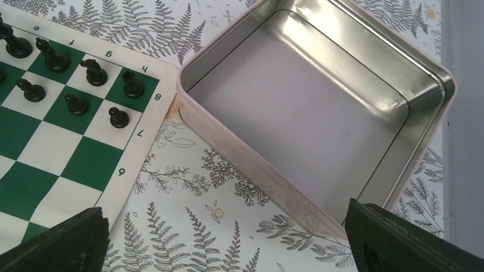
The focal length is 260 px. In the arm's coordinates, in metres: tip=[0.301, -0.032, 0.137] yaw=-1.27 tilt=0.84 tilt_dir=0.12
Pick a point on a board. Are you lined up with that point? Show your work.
Board: at (55, 162)
Spot straight below the gripper: (205, 226)
Gap right in the image: about -0.124 m
Gap up in the image: about 0.048 m
Image right, in the arm's axes = (cos(yaw), sin(yaw)) = (cos(-1.27), sin(-1.27)) = (0.296, -0.955)
Image up, in the arm's axes = (-sin(yaw), cos(yaw)) = (0.955, 0.296)
Move = gap right * image right + gap up * image up = -0.124 * (0.296, -0.955) + 0.048 * (0.955, 0.296) = (0.009, 0.133) m
Goal = tip + move = (0.301, -0.032) + (0.009, 0.133) = (0.310, 0.101) m
Length of the move = sqrt(0.009^2 + 0.133^2) = 0.133 m
Lined up (within 0.02 m)? 0.133 >= 0.02, so no
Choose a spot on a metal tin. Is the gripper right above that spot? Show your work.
Metal tin: at (314, 98)
Spot straight below the gripper: (205, 226)
Gap right in the image: about 0.107 m
Gap up in the image: about 0.124 m
Image right, in the arm's axes = (cos(yaw), sin(yaw)) = (cos(-1.27), sin(-1.27)) = (0.296, -0.955)
Image up, in the arm's axes = (-sin(yaw), cos(yaw)) = (0.955, 0.296)
Move = gap right * image right + gap up * image up = 0.107 * (0.296, -0.955) + 0.124 * (0.955, 0.296) = (0.150, -0.065) m
Goal = tip + move = (0.301, -0.032) + (0.150, -0.065) = (0.451, -0.097) m
Length of the move = sqrt(0.150^2 + (-0.065)^2) = 0.163 m
Lined up (within 0.02 m)? 0.163 >= 0.02, so no
